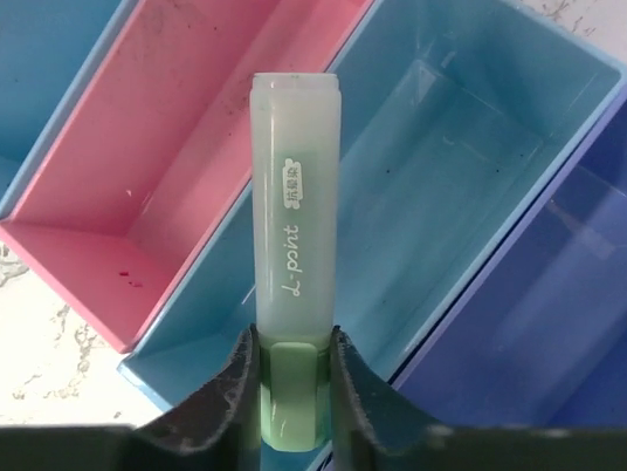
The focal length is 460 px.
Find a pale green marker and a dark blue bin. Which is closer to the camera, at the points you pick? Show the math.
Pale green marker: pixel (296, 108), depth ≈ 11.4 cm
Dark blue bin: pixel (560, 338), depth ≈ 19.1 cm
Compare the depths: 11.4 < 19.1
Closer to the camera: pale green marker
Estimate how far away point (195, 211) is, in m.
0.231
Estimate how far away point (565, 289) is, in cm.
19.0
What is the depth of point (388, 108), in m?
0.203
